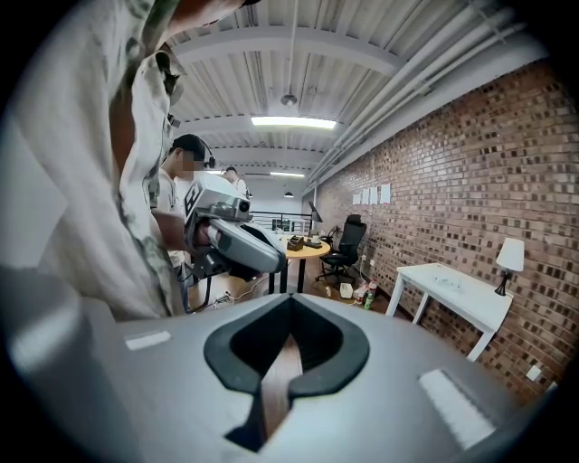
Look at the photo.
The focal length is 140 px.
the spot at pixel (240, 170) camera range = 4.7 metres
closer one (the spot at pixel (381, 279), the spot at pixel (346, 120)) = The spot at pixel (381, 279)
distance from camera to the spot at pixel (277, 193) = 4.9 metres
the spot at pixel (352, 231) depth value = 2.1 metres
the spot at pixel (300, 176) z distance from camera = 5.0 metres
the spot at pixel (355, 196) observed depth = 2.7 metres
